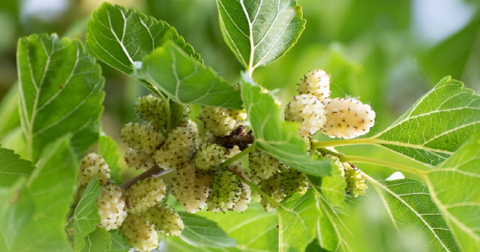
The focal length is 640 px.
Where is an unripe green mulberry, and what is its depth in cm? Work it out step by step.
Position in the image: (159, 111)
Edge pixels: (135, 105), (187, 117)
Size in the image = sqrt((187 - 135)^2 + (117 - 105)^2) = 53 px
True size: about 2.1 cm
Depth = focal length * true size / size in the image = 640 * 2.1 / 53 = 25.4 cm
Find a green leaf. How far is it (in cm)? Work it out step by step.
Position in the image: (58, 93)
Edge pixels: (48, 36), (77, 153)
Size in the image = sqrt((77 - 48)^2 + (153 - 36)^2) = 121 px
True size: about 5.0 cm
Depth = focal length * true size / size in the image = 640 * 5.0 / 121 = 26.4 cm
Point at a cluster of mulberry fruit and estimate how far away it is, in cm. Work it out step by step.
Position in the image: (327, 110)
Edge pixels: (293, 96), (369, 128)
Size in the image = sqrt((369 - 293)^2 + (128 - 96)^2) = 82 px
True size: about 3.1 cm
Depth = focal length * true size / size in the image = 640 * 3.1 / 82 = 24.2 cm
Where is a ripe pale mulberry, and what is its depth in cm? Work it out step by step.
Position in the image: (347, 118)
Edge pixels: (326, 118), (374, 118)
Size in the image = 374 - 326 = 48 px
True size: about 1.8 cm
Depth = focal length * true size / size in the image = 640 * 1.8 / 48 = 24.0 cm
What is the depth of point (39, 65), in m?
0.262
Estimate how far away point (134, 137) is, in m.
0.251
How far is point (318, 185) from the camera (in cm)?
23.7
